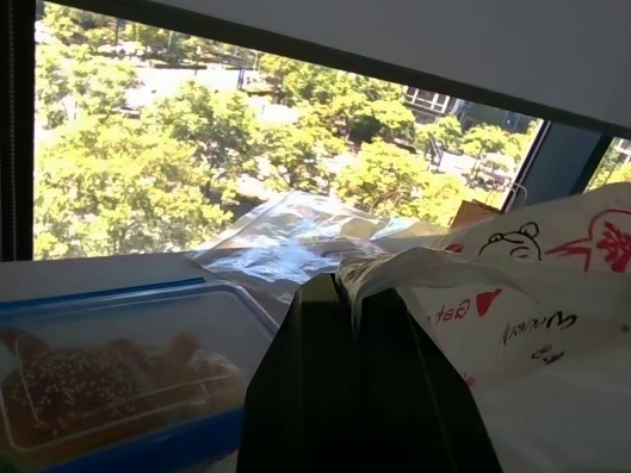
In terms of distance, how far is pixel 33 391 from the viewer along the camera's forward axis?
258 millimetres

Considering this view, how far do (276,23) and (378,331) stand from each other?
644 mm

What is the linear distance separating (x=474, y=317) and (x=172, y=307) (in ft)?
0.95

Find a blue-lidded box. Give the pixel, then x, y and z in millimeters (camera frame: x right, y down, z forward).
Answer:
(93,386), at (-133, 90, 270)

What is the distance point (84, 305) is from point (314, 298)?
306 millimetres

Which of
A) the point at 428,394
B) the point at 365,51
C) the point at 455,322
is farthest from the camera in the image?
the point at 365,51

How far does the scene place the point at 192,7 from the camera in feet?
1.89

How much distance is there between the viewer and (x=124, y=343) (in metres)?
0.31

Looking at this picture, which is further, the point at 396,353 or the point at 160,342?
the point at 160,342

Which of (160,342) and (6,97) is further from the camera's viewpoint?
(6,97)

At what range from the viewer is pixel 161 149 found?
99.2 cm

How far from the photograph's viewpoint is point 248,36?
62.9 centimetres

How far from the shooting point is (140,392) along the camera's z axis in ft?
0.90

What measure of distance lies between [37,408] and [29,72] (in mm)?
413

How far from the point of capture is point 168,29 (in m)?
0.58

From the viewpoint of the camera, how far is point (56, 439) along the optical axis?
9.16 inches

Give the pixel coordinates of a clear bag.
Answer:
[307,236]

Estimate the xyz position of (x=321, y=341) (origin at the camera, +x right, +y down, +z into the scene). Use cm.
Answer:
(0.1, 1.6, 6.9)

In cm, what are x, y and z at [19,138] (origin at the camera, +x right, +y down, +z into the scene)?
(-34.2, -11.4, 52.7)
